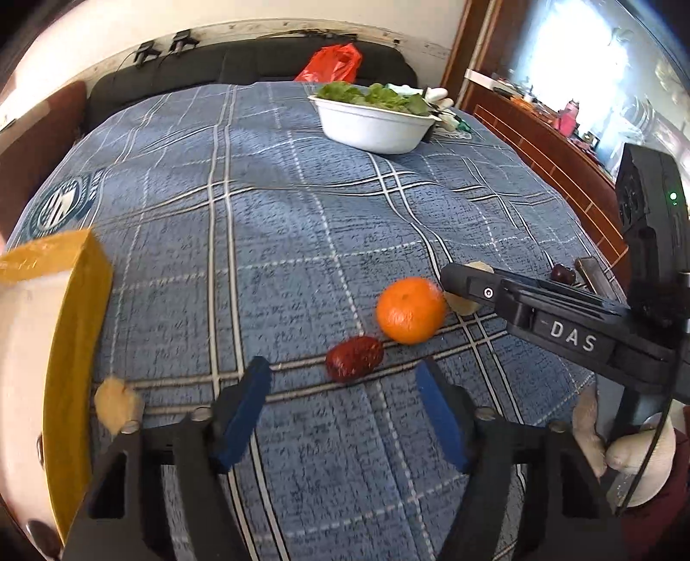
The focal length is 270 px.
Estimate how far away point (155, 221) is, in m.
0.178
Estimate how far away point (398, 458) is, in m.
0.114
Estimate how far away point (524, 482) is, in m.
0.103
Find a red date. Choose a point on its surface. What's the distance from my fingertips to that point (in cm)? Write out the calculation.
Where the fingertips would meet: pixel (343, 359), depth ≈ 13.1 cm
Red date: pixel (353, 359), depth ≈ 12.5 cm
Ahead = object depth - fingertip depth = 12.5 - 13.1 = -0.6 cm
Right of the fingertips ≈ 0.5 cm
Down from the fingertips ≈ -0.2 cm
Total distance = sqrt(ahead^2 + right^2 + down^2) = sqrt((-0.6)^2 + 0.5^2 + (-0.2)^2) = 0.8 cm
